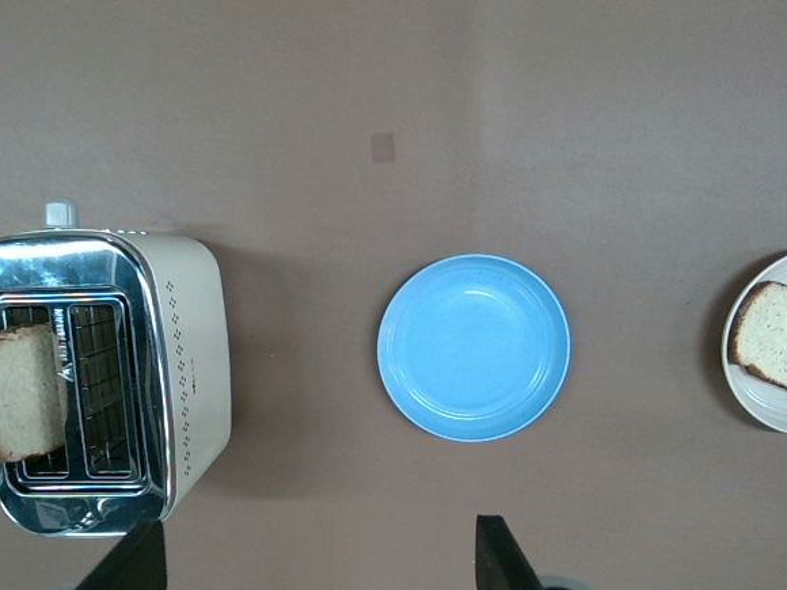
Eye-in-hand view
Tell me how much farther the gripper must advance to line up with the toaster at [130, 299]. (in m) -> Around 0.236 metres to go.
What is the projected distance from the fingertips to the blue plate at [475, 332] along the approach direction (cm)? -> Still 39.7 centimetres.
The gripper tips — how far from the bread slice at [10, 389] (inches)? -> approx 12.9 inches
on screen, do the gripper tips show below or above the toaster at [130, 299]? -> In the photo, the gripper tips are below the toaster at [130, 299].
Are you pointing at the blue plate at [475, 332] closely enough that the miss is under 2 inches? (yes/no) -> no
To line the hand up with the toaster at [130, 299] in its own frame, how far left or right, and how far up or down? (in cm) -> Move 16.0 centimetres to the left and 6.6 centimetres up.
